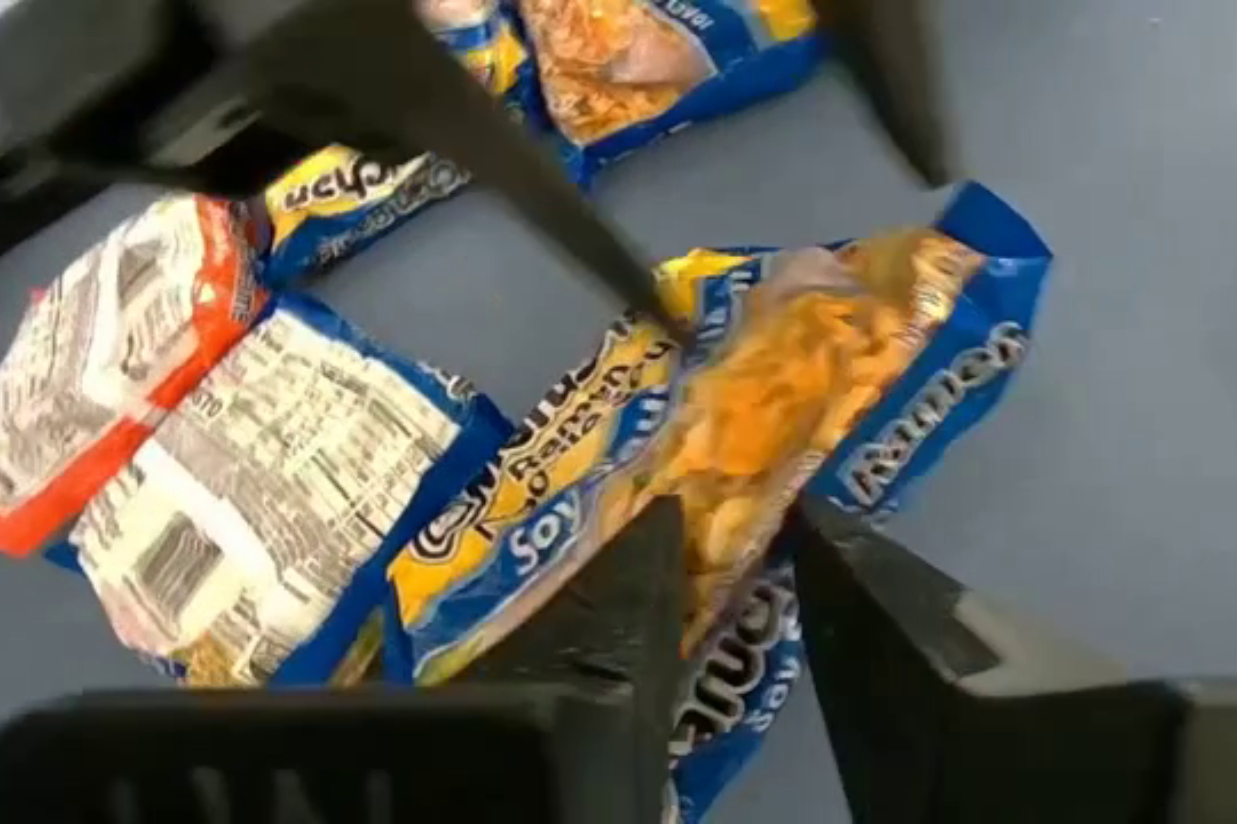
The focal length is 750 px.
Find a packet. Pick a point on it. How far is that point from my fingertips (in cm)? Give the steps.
Where the fingertips would meet: pixel (754, 534), depth ≈ 10.9 cm
Packet: pixel (241, 534), depth ≈ 19.5 cm
Ahead = object depth − fingertip depth = 19.5 − 10.9 = 8.6 cm
Right of the fingertips ≈ -12.6 cm
Down from the fingertips ≈ 1.5 cm
Straight-line distance = √(ahead² + right² + down²) = √(8.6² + (-12.6)² + 1.5²) = 15.3 cm
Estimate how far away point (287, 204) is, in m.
0.273
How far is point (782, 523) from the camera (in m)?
0.107
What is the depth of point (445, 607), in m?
0.149
